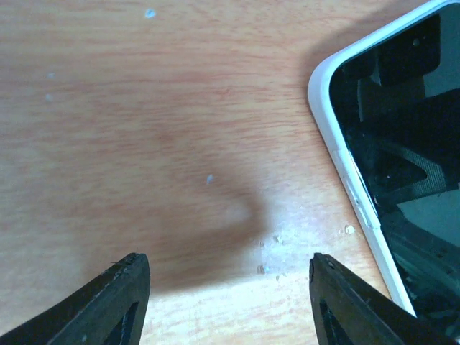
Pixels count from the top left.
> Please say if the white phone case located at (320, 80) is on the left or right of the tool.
right
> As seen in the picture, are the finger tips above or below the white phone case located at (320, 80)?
below
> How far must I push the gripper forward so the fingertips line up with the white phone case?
3.8 cm
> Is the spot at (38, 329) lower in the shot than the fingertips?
yes
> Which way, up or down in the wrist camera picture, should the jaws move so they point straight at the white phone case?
up
